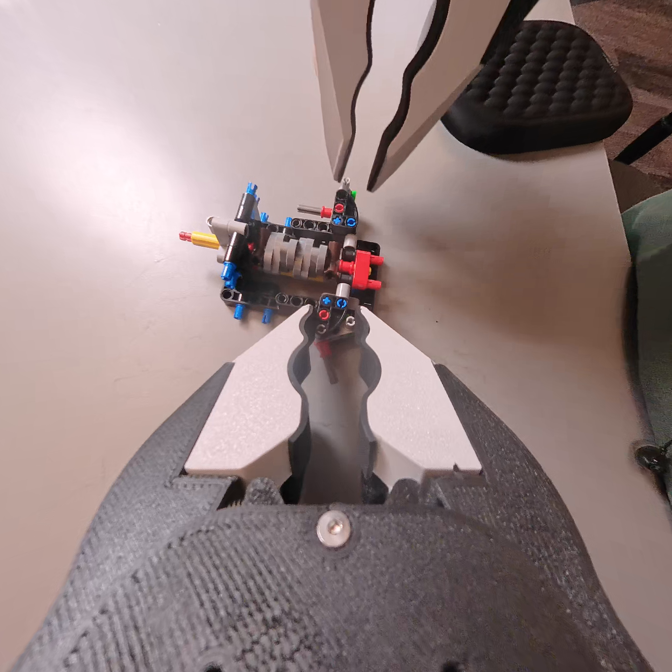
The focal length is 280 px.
the depth at the lego assembly near <294, 254> in m? Digits only. Answer: 0.150
Distance of the table near <109, 127> from the lens in m? Digits only. Answer: 0.189
From the viewpoint of this shot, is the surface at <85, 478> under 0.2 metres away? Answer: yes
how about the surface at <24, 214>, is it farther than 0.1 metres from the camera Answer: yes
Depth comparison between the surface at <323, 272> and the surface at <642, 194>: which is farther? Answer: surface at <642, 194>
does the surface at <14, 460> sit closer to the lens than the surface at <661, 432> does Answer: yes
